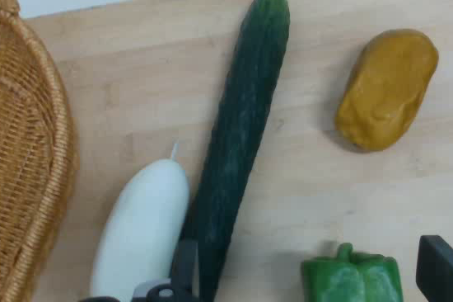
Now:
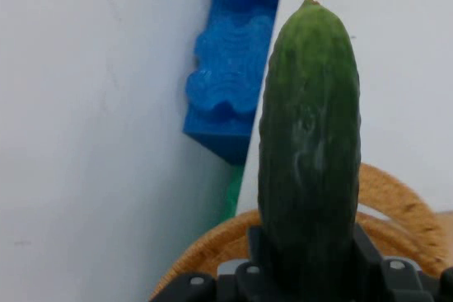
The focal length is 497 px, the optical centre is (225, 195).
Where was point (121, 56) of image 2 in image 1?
out of view
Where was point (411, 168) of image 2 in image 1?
out of view
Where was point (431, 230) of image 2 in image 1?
out of view
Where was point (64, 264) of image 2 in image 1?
out of view
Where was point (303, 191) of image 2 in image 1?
out of view
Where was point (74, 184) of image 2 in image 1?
out of view
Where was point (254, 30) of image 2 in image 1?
out of view
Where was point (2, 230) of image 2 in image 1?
out of view
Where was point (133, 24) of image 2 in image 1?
out of view
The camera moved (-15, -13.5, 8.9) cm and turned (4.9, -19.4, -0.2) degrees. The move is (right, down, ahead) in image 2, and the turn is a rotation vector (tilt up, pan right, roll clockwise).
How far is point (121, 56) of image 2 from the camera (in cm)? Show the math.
Same point in image 1: out of view, so can't triangulate
Depth by eye ≈ 58.9 cm
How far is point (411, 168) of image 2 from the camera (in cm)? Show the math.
Same point in image 1: out of view, so can't triangulate
Depth by eye ≈ 39.4 cm
